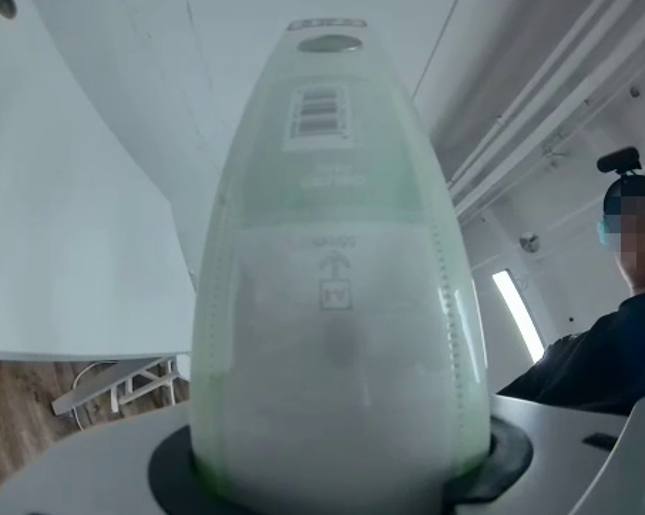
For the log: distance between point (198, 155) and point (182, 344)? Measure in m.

About 0.81 metres

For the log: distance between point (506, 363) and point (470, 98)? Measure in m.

About 2.92 metres

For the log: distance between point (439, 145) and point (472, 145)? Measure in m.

About 0.43 metres

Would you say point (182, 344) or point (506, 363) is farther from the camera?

Point (506, 363)

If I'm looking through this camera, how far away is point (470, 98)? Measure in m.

About 1.24 metres

